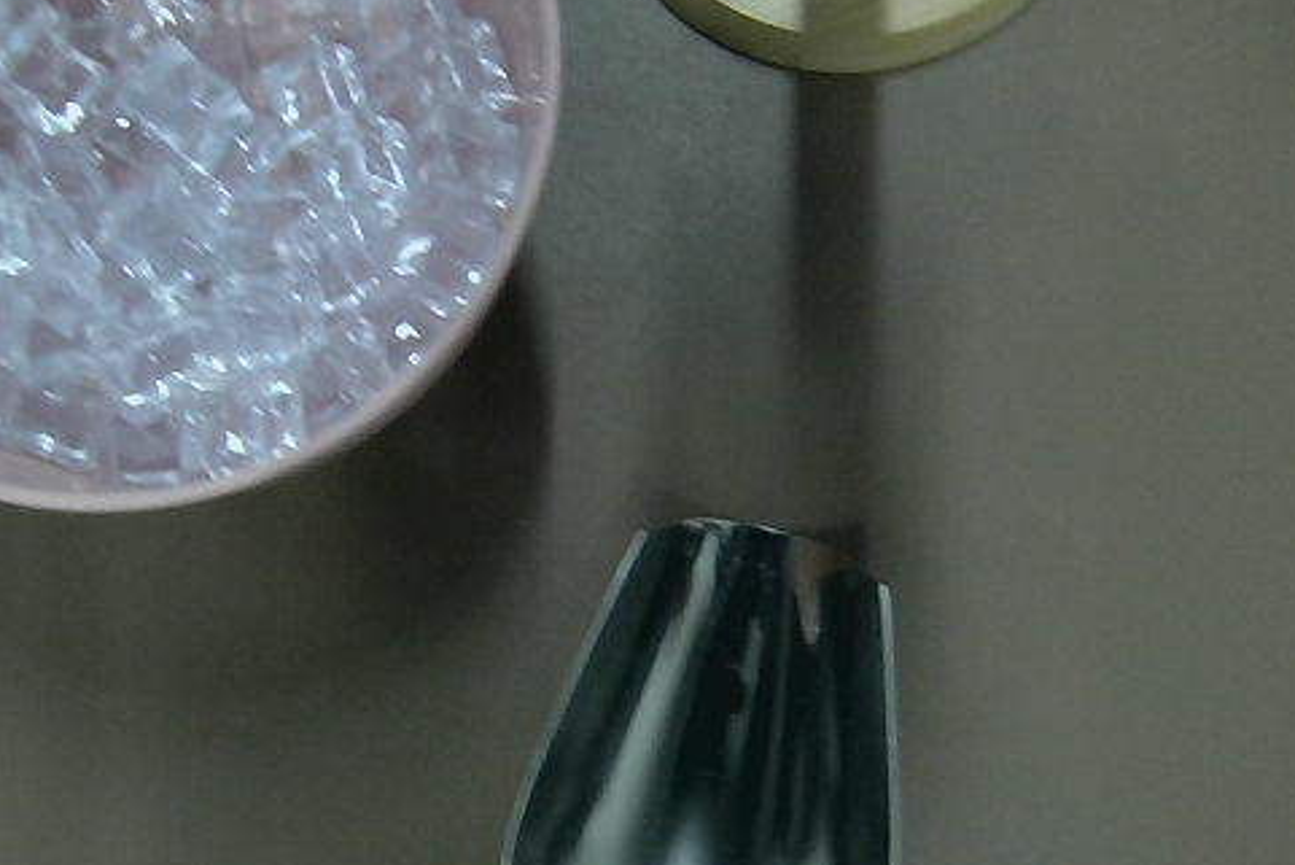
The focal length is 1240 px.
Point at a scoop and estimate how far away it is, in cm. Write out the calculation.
Location: (704, 828)
Opposite edges: (504, 863), (895, 863)
Span in pixels = 895 - 504 = 391 px
Actual span ~ 10.0 cm
Depth = focal length * actual span / span in pixels = 1240 * 10.0 / 391 = 31.7 cm
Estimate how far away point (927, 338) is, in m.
0.36
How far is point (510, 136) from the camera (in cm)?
30.0
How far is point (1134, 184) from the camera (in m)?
0.36
